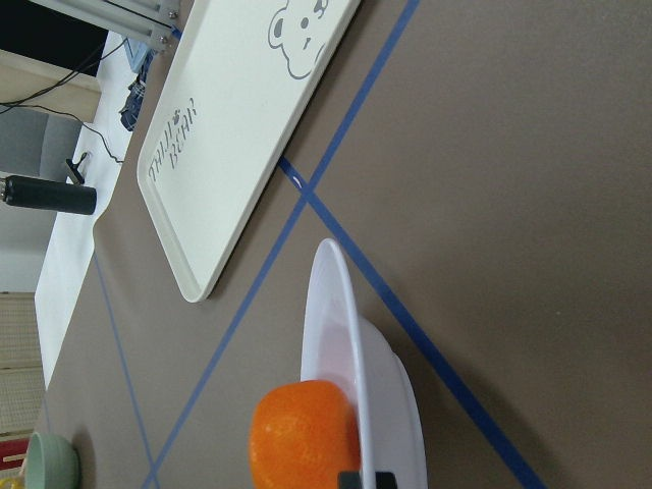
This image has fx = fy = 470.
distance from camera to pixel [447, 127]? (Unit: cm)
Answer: 28.4 cm
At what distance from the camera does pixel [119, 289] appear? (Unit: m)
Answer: 0.674 m
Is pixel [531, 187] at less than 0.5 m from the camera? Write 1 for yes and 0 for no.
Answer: 1
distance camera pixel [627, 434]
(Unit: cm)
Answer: 20.1 cm
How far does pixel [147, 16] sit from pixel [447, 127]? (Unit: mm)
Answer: 480 mm
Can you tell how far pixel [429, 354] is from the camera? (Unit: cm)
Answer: 27.8 cm
